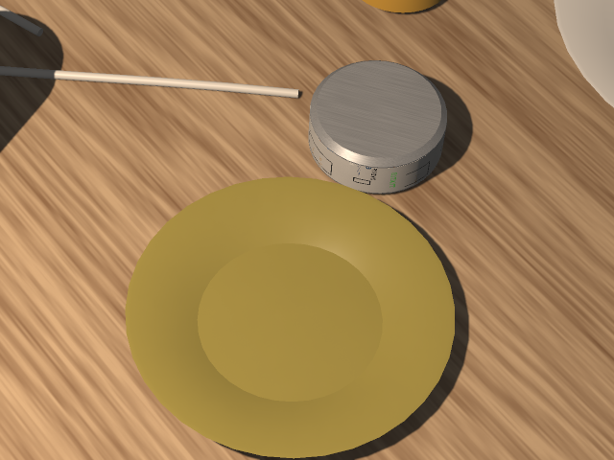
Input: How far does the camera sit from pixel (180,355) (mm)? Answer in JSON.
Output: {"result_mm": 855}
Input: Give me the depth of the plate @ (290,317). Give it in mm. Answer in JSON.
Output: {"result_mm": 878}
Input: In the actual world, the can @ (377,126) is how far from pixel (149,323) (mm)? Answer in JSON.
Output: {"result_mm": 186}
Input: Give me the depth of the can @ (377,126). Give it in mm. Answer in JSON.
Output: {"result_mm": 922}
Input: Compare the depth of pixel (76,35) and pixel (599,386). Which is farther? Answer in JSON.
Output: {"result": "pixel (76,35)"}
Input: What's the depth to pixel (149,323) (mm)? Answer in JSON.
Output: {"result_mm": 862}
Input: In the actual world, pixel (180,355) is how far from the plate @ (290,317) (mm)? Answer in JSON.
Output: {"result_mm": 69}
